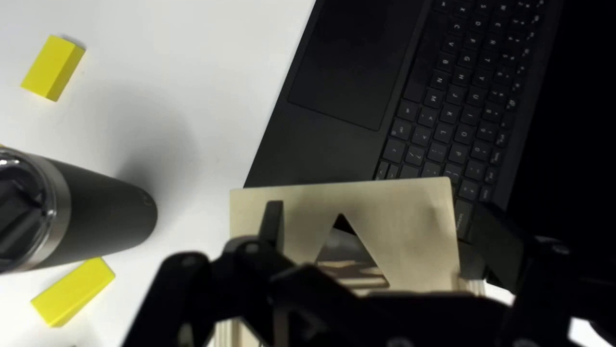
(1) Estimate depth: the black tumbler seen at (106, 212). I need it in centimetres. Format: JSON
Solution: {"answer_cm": 24.2}
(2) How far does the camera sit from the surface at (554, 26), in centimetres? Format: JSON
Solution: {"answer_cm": 33.9}
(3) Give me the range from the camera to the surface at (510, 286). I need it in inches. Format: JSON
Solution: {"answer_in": 5.1}
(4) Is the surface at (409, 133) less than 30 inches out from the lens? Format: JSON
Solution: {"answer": true}
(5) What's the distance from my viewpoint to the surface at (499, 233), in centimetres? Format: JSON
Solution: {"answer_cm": 13.7}
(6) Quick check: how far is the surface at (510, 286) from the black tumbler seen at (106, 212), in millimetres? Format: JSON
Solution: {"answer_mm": 241}
